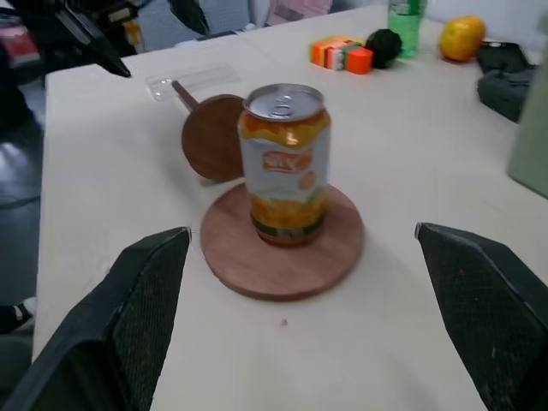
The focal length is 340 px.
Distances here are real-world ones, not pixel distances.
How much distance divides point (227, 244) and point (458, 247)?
224 mm

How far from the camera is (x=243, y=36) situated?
0.741 meters

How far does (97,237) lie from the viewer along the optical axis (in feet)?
1.047

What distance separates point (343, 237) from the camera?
283 mm

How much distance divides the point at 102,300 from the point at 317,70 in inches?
22.89

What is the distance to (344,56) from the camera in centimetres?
56.0

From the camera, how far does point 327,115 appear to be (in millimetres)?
227

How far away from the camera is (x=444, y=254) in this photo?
0.088 m

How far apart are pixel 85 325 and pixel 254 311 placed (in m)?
0.206

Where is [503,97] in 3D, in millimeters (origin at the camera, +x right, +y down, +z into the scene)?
(298, -137, 424)

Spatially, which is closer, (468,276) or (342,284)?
(468,276)

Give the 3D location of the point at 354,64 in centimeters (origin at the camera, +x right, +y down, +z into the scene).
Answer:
(14.0, -23.1, 55.3)

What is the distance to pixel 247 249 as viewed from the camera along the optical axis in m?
0.281

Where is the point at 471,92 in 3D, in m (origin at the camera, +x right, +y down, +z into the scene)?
(0.295, -0.164, 0.488)

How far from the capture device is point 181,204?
0.344 meters

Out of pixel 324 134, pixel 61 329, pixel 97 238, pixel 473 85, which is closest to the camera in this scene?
pixel 61 329

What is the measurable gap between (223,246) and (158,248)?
21.1 centimetres

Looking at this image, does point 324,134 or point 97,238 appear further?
point 97,238

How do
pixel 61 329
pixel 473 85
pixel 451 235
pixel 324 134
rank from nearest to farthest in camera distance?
1. pixel 61 329
2. pixel 451 235
3. pixel 324 134
4. pixel 473 85

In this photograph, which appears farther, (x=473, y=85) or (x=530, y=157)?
(x=473, y=85)

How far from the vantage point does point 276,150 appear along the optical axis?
21.9 centimetres

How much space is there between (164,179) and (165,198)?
3.2 centimetres

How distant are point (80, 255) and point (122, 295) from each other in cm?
28.4
